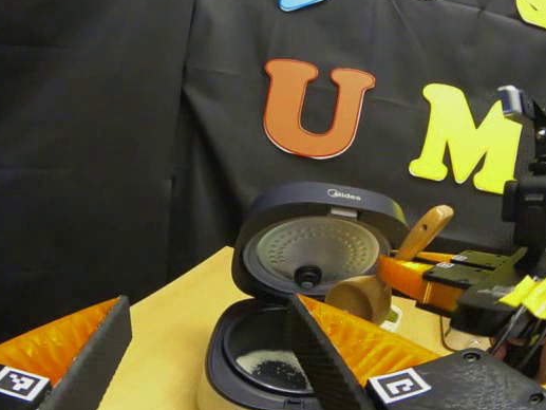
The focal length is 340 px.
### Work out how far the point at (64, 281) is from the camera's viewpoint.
32 in

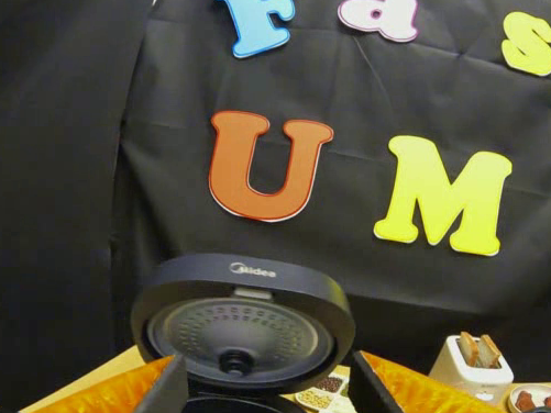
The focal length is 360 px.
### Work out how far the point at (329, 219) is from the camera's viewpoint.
34 in

